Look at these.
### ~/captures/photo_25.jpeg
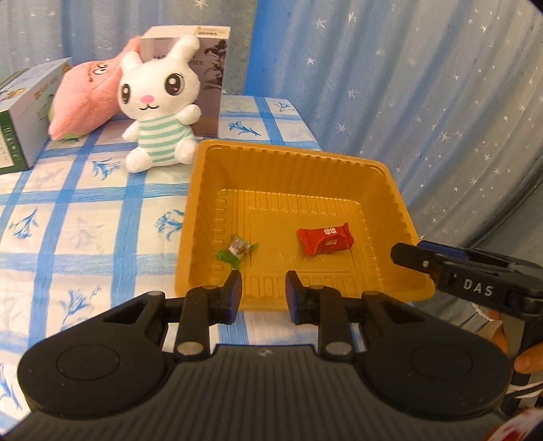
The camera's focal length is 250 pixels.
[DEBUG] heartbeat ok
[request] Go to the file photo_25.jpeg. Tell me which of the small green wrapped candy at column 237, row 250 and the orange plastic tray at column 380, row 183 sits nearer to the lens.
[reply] The small green wrapped candy
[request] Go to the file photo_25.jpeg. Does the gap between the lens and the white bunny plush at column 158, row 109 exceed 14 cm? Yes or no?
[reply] Yes
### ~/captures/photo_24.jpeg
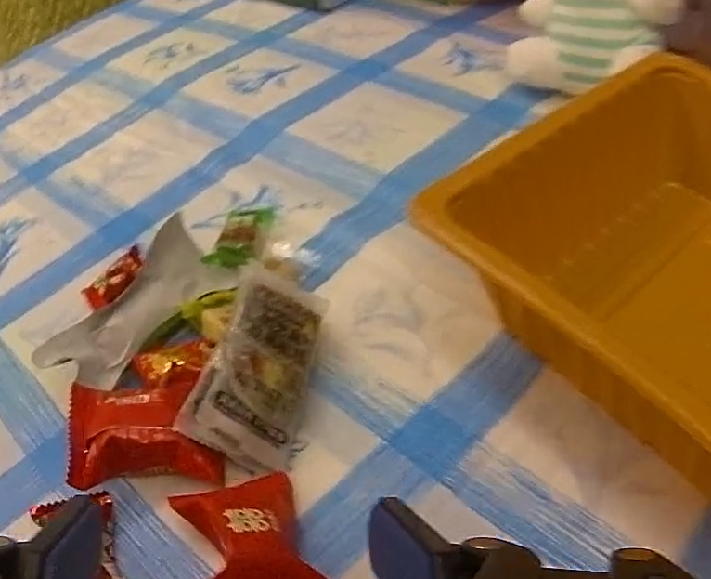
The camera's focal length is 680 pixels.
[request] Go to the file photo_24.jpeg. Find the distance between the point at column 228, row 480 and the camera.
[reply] Around 26.8 cm
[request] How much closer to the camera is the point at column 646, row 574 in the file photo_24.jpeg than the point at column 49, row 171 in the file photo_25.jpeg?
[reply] 22.8 cm
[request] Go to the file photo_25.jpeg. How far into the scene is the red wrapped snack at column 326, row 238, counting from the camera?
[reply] Around 29.7 cm
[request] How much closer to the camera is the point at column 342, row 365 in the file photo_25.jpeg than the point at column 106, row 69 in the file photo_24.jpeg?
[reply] 52.4 cm
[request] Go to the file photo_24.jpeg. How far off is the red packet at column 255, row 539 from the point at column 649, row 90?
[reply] Around 30.2 cm
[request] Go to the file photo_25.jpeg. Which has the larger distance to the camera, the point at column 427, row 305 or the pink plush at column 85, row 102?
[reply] The point at column 427, row 305
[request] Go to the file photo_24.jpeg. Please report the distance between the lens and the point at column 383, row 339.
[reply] Around 32.2 cm
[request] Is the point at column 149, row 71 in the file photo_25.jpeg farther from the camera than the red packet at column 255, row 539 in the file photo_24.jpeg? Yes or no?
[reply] Yes
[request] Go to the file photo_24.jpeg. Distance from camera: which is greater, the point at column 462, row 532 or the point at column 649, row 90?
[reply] The point at column 649, row 90
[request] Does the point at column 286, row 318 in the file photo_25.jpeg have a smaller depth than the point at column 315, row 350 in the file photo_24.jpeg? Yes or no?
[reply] Yes
